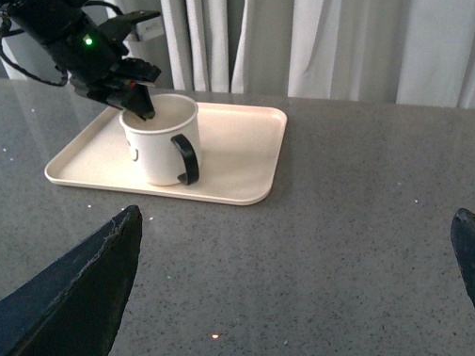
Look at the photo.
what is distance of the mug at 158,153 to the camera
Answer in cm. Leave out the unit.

43.3

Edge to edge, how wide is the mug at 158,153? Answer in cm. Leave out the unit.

8.3

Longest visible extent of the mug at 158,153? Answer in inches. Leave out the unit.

4.9

